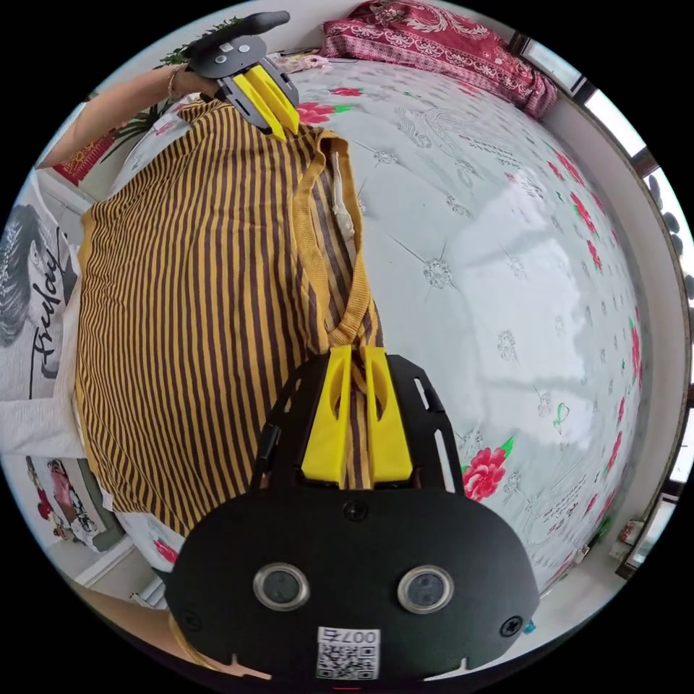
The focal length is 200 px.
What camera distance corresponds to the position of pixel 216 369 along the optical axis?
15.5 cm

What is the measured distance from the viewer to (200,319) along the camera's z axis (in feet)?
0.506

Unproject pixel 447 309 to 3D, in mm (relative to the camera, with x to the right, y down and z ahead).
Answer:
(91, -41, 172)

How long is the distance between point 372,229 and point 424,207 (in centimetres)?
7.0

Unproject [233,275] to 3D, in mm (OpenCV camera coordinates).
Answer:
(-102, -70, 157)

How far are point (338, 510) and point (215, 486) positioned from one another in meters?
0.192

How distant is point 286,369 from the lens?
6.19 inches

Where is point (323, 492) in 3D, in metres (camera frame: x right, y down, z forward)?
(-0.007, 0.038, 0.048)

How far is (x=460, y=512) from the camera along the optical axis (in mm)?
41

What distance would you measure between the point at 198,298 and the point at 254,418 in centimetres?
12.1

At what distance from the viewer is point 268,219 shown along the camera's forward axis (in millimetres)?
158

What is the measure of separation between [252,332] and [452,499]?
166mm

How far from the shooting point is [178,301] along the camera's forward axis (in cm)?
15.1

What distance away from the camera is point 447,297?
0.172 metres

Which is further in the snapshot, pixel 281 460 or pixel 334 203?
pixel 334 203

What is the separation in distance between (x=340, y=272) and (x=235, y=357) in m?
0.113

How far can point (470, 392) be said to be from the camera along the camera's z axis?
0.172 meters

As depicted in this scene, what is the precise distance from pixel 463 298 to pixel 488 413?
0.117 m

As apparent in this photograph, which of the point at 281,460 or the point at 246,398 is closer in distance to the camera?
the point at 281,460

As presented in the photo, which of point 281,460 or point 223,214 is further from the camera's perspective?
point 223,214

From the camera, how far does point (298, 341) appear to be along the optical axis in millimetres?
157
